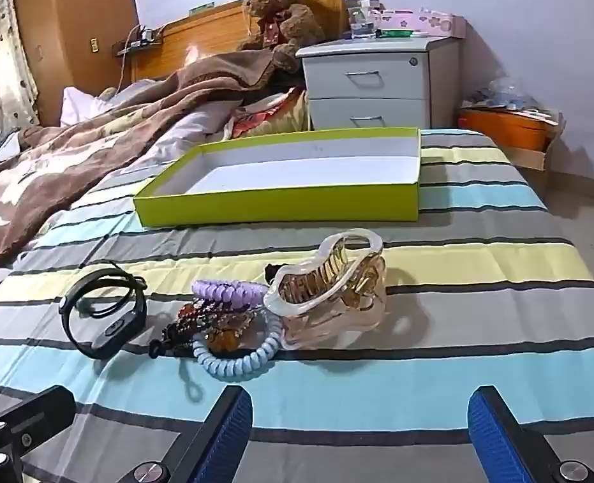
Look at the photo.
> How far from the camera would you say point (175, 246) is? A rough figure will do.
34 centimetres
> How far is point (194, 39) located from point (222, 208)? A rough figure will do.
187 centimetres
> Say the depth of point (222, 208). A rough figure will do.
35 centimetres
> Find the distance between point (194, 39) and the camera. A rough figure will do.
182 centimetres
